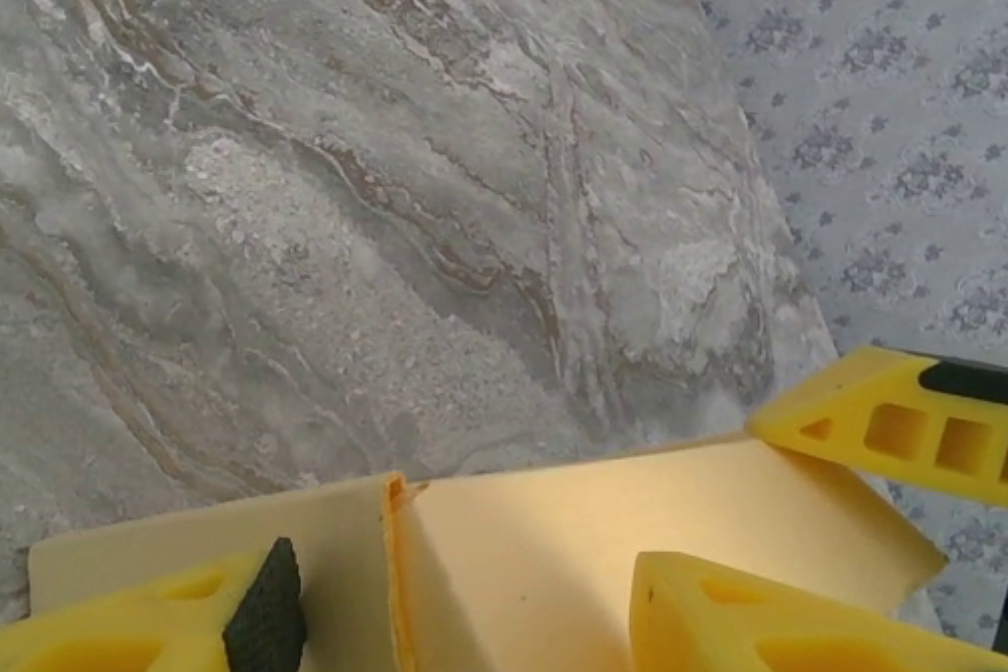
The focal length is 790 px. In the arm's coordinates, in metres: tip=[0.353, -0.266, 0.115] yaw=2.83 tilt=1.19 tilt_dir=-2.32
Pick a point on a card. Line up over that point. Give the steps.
Card: pixel (598, 562)
Going straight down, the gripper lands at: (457, 596)
Gap right in the picture ≈ 0.021 m
Gap up in the picture ≈ 0.006 m
Picture right, in the arm's axes = (cos(yaw), sin(yaw)) = (cos(2.83), sin(2.83)) = (-0.952, 0.307)
Picture up, in the arm's axes = (-sin(yaw), cos(yaw)) = (-0.307, -0.952)
Move = gap right * picture right + gap up * picture up = 0.021 * (-0.952, 0.307) + 0.006 * (-0.307, -0.952) = (-0.022, 0.001) m
Target = tip + move = (0.353, -0.266) + (-0.022, 0.001) = (0.331, -0.265) m
Length of the move = sqrt((-0.022)^2 + 0.001^2) = 0.022 m
Already lined up (within 0.02 m)? 0.022 >= 0.02, so no
